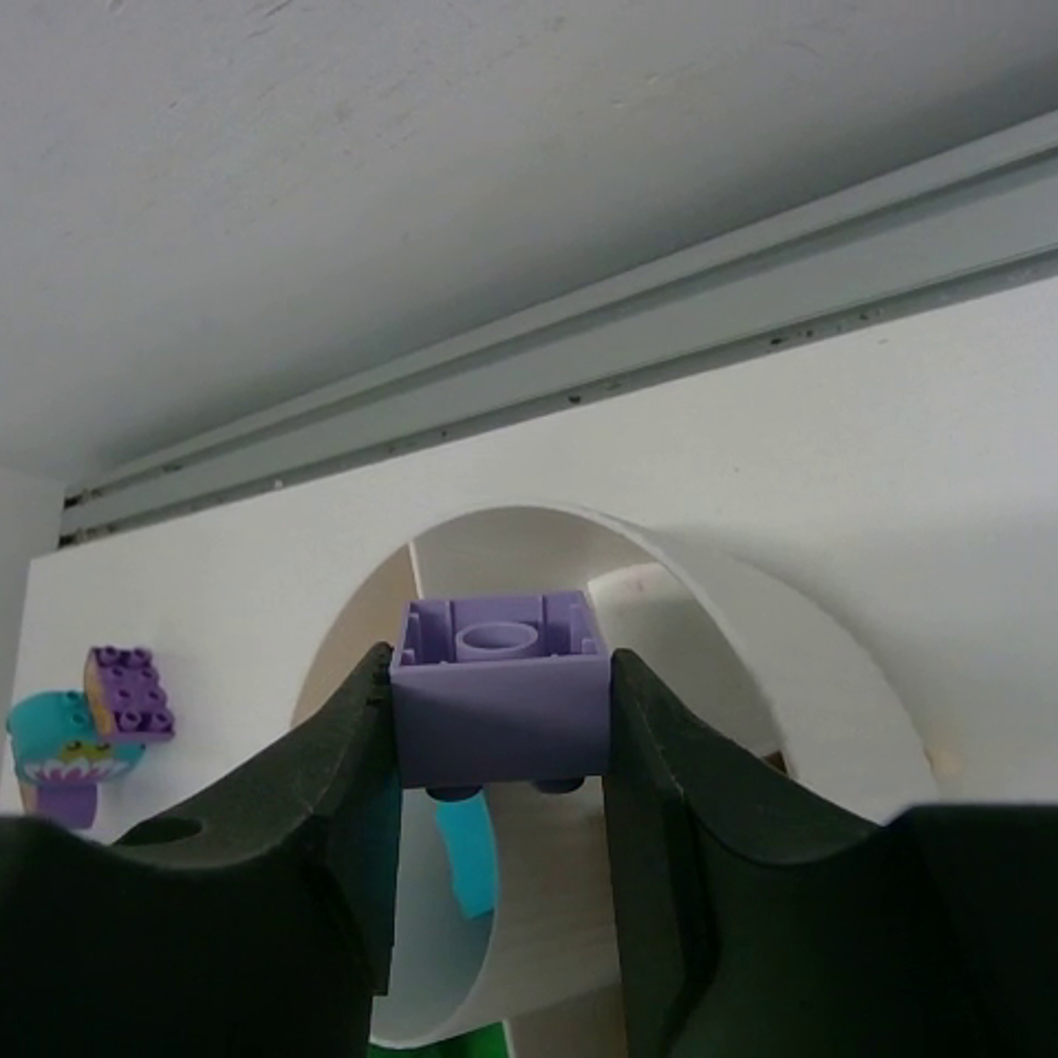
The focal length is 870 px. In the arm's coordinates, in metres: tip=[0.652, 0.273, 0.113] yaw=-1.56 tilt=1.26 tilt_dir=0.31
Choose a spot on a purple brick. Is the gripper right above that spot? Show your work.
Purple brick: pixel (499, 677)
Spot straight below the gripper: (506, 671)
Error right in the picture ≈ 0.013 m
Error up in the picture ≈ -0.004 m
Picture right, in the arm's axes = (cos(yaw), sin(yaw)) = (cos(-1.56), sin(-1.56)) = (0.011, -1.000)
Picture up, in the arm's axes = (-sin(yaw), cos(yaw)) = (1.000, 0.011)
Move = error right × picture right + error up × picture up = 0.013 × (0.011, -1.000) + (-0.004) × (1.000, 0.011) = (-0.004, -0.013) m
Target = tip + move = (0.652, 0.273) + (-0.004, -0.013) = (0.648, 0.260) m
Length of the move = √((-0.004)² + (-0.013)²) = 0.014 m
Lined up (within 0.02 m)? 0.014 < 0.02, so yes
